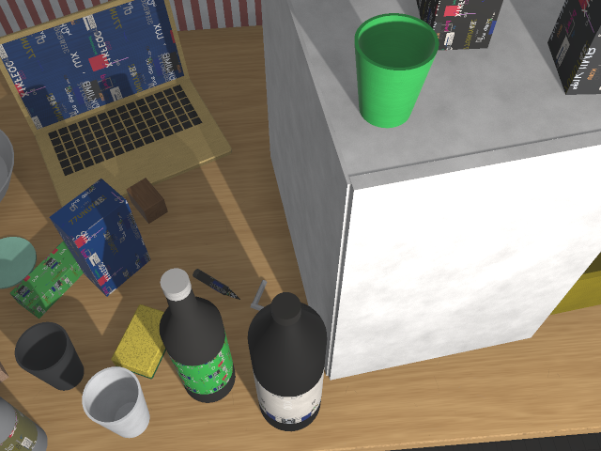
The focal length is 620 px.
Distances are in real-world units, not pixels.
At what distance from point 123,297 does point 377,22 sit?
0.637m

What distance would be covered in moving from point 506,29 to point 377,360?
46.8 centimetres

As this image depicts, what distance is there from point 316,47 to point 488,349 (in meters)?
0.548

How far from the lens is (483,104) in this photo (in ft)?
1.826

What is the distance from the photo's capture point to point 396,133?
0.539 meters

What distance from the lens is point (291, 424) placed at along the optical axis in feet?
2.716

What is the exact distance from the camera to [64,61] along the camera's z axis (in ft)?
3.524

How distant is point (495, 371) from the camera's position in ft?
2.977

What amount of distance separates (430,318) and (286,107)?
1.046 feet

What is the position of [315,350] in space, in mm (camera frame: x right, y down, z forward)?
(15, 134, 665)

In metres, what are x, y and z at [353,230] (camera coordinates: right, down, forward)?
(0.047, 0.005, 0.559)

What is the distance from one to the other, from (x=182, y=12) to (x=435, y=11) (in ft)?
2.719

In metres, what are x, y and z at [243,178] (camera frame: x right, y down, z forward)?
(-0.100, -0.082, 1.094)

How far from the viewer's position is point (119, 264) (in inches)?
37.09

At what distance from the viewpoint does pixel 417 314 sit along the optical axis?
76.0 centimetres

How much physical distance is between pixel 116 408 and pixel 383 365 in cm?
38.2

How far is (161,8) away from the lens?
1.098m

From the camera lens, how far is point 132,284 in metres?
0.981
